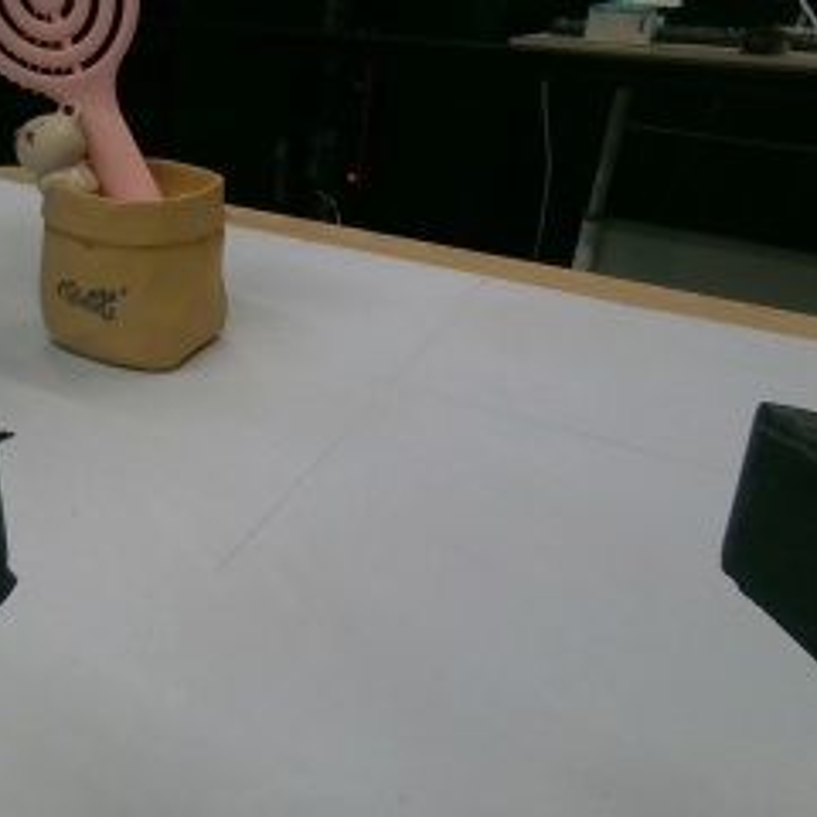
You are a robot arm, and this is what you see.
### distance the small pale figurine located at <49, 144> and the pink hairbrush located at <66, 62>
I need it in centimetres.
3.4

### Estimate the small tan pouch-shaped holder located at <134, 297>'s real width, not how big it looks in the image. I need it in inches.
3.0

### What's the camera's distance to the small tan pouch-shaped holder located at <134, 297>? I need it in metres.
0.307

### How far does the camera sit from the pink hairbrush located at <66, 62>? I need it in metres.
0.294

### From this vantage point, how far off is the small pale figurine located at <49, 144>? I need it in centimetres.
29.4

